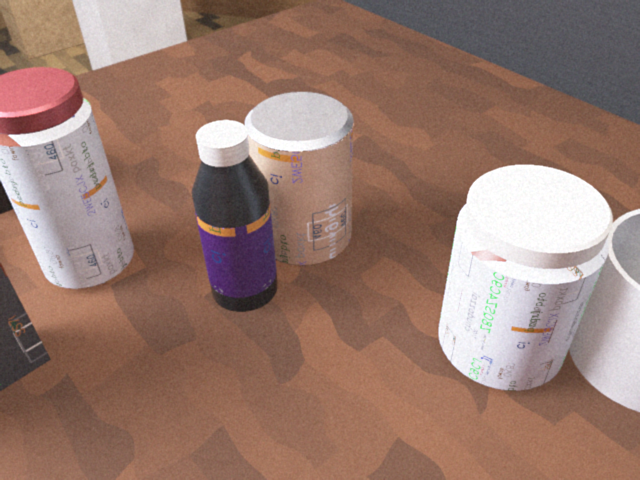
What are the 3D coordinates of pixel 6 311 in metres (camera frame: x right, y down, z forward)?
(-0.184, 0.042, 0.349)

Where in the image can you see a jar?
(522, 274)

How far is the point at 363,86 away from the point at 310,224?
298mm

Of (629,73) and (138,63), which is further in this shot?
(138,63)

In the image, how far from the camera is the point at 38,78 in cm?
37.2

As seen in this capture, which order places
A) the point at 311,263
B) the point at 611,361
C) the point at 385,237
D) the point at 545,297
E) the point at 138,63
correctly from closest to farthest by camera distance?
1. the point at 545,297
2. the point at 611,361
3. the point at 311,263
4. the point at 385,237
5. the point at 138,63

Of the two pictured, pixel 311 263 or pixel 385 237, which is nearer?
pixel 311 263

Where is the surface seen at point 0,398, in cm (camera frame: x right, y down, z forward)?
(-19.8, 9.8, 37.0)

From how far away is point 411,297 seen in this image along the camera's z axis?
1.398 feet

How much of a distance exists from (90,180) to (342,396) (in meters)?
0.213

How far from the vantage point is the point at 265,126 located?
1.293 ft

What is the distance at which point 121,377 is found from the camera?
1.245ft

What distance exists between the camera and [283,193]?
0.404 meters

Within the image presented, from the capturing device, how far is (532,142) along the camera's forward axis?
1.883ft

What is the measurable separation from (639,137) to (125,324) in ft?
1.637

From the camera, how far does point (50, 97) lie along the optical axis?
353mm

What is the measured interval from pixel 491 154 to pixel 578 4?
0.207 m

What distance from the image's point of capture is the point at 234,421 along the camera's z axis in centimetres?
35.5
